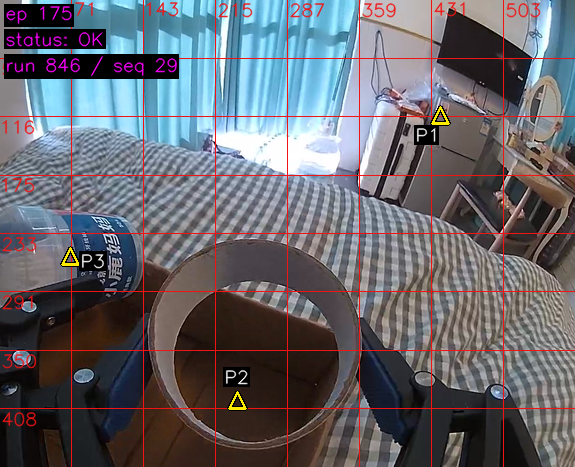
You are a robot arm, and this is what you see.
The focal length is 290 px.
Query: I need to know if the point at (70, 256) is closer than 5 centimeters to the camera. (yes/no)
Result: no
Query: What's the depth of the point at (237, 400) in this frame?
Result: 21.3 centimeters
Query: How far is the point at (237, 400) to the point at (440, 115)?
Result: 176.2 centimeters
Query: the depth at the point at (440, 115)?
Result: 142.7 centimeters
